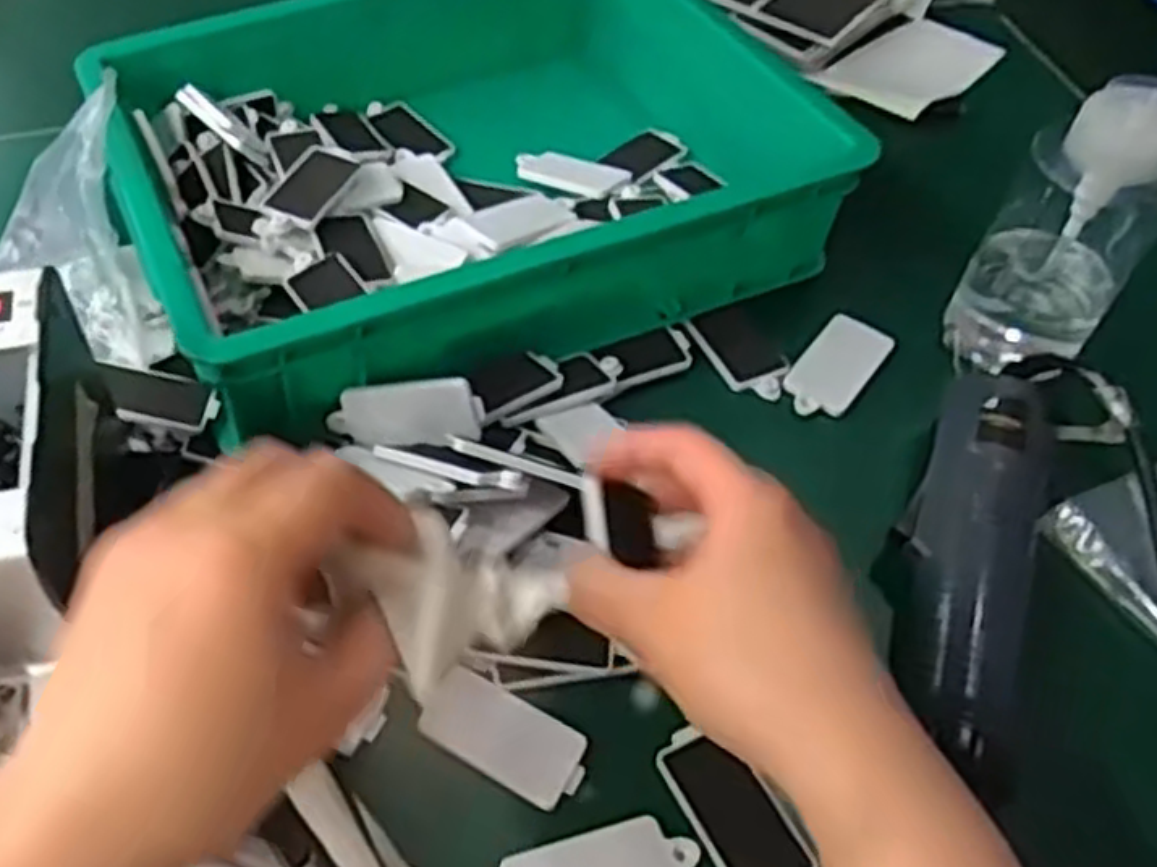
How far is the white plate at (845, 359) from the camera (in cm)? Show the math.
Endpoints: (868, 324), (799, 415)
Real size ≈ 5.7 cm
Size in the image = √((868 − 799)² + (415 − 324)²) = 114 px
Focal length ≈ 1040 px
Distance = focal length × real size ÷ size in the image = 1040 × 5.7 ÷ 114 = 52.0 cm
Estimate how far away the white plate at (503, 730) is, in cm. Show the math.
Endpoints: (429, 692), (579, 782)
Real size ≈ 6.8 cm
Size in the image = √((579 − 429)² + (782 − 692)²) = 175 px
Distance = focal length × real size ÷ size in the image = 1040 × 6.8 ÷ 175 = 40.4 cm
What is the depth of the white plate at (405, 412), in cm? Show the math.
Endpoints: (327, 423), (481, 407)
Real size ≈ 7.0 cm
Size in the image = √((481 − 327)² + (423 − 407)²) = 155 px
Distance = focal length × real size ÷ size in the image = 1040 × 7.0 ÷ 155 = 47.0 cm
